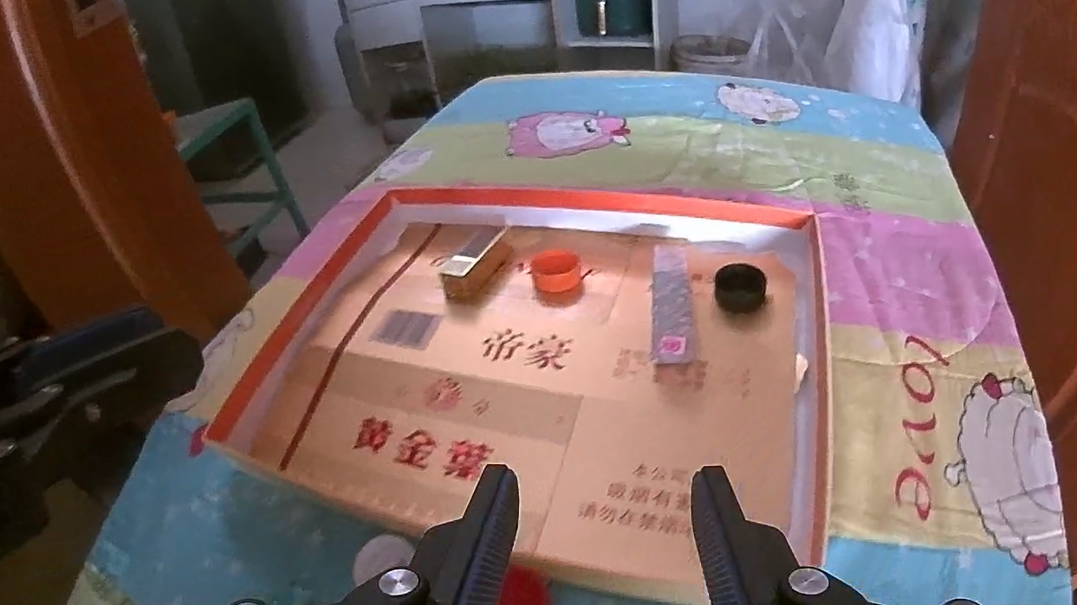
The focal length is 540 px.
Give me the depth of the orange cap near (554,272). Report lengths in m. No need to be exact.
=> Approximately 0.32 m.
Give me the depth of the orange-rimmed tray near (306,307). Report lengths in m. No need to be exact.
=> Approximately 0.30 m.
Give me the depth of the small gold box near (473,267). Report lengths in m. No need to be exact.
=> Approximately 0.31 m.
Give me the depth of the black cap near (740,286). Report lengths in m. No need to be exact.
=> Approximately 0.29 m.
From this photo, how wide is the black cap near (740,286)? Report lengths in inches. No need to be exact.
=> Best guess: 1 in.
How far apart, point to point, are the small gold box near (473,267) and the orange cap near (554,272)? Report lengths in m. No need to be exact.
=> The distance is about 0.05 m.
